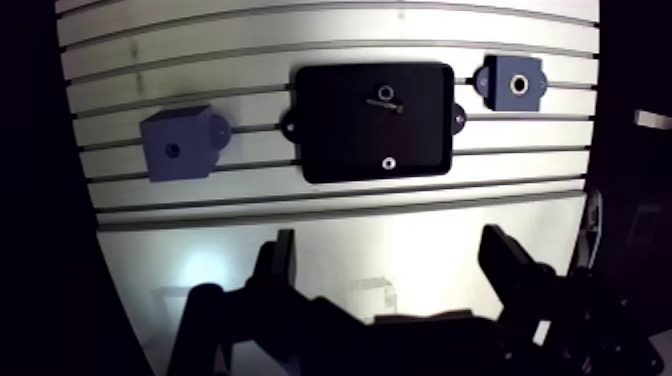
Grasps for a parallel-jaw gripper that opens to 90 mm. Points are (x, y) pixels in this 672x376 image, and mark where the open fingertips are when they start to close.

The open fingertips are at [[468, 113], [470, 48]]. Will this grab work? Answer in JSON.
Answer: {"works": false, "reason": "misses"}

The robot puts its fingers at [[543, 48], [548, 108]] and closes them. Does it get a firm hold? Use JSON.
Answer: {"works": false, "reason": "slips"}

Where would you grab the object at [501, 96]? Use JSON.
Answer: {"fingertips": [[514, 50], [517, 113]]}

